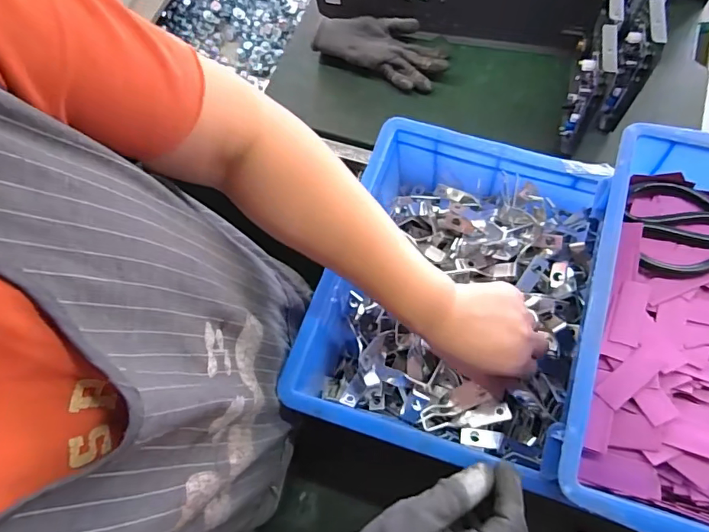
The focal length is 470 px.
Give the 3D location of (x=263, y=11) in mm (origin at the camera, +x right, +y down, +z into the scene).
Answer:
(-155, -443, 846)

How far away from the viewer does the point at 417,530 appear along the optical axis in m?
0.301

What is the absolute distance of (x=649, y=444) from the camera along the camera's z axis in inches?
12.23

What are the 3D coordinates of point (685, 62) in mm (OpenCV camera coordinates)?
(469, -289, 629)

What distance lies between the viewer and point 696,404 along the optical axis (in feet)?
1.037

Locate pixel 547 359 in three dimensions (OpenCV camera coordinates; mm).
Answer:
(185, 89, 437)

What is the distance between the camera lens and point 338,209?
0.339 meters

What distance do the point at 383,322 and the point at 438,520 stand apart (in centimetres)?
21.4

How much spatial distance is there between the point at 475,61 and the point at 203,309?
0.553 m

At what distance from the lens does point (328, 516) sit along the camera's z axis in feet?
1.652

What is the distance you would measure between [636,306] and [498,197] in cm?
19.5

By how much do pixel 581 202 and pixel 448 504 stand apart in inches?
13.01

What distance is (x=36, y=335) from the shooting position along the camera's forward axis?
0.195 m

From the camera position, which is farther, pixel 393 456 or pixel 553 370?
pixel 393 456

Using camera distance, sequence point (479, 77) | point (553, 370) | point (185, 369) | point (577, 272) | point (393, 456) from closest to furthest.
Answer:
point (185, 369)
point (553, 370)
point (577, 272)
point (393, 456)
point (479, 77)

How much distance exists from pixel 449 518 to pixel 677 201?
322 millimetres

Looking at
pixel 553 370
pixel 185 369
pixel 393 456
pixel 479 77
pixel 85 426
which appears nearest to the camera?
pixel 85 426

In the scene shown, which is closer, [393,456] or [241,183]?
[241,183]

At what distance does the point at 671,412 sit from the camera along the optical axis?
12.25 inches

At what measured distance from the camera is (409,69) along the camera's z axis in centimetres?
65.6

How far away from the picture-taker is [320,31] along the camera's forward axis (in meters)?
0.679

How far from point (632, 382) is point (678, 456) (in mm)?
54

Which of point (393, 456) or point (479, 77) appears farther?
point (479, 77)
